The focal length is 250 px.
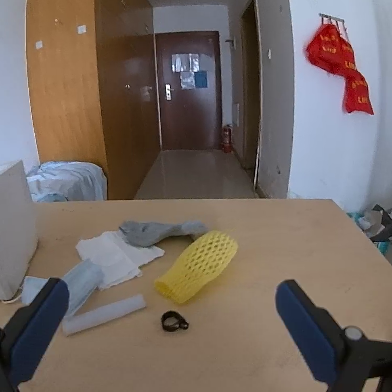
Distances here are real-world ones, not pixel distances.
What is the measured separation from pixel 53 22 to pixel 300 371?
205.5cm

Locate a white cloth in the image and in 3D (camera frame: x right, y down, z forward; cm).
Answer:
(117, 254), at (-12.0, 9.0, 36.2)

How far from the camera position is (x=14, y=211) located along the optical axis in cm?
30.2

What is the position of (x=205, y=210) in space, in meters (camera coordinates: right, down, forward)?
(0.020, 0.031, 0.508)

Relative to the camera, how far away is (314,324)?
2.80 inches

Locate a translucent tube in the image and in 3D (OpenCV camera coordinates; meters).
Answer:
(105,314), at (-0.104, 0.139, 0.253)

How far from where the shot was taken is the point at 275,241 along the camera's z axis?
405 mm

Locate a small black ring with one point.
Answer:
(174,321)

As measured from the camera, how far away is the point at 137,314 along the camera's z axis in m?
0.264

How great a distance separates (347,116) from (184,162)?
2.364 meters

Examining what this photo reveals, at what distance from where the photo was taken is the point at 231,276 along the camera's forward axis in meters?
0.329

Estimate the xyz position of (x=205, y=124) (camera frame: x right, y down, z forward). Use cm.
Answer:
(17.1, -115.9, 393.8)

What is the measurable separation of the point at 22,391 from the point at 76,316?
12.0 centimetres

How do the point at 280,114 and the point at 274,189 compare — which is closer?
the point at 280,114

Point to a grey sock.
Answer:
(160, 231)

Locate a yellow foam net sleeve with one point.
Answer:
[198, 266]

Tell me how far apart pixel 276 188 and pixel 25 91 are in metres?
2.035

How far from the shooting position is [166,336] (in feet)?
0.776

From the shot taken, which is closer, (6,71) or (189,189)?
(6,71)

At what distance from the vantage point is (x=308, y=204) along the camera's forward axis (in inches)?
20.99

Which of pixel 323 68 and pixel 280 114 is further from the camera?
pixel 280 114

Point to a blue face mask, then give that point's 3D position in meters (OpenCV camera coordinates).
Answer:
[81, 284], at (-0.136, 0.106, 0.261)

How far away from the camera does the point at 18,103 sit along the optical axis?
4.303 feet
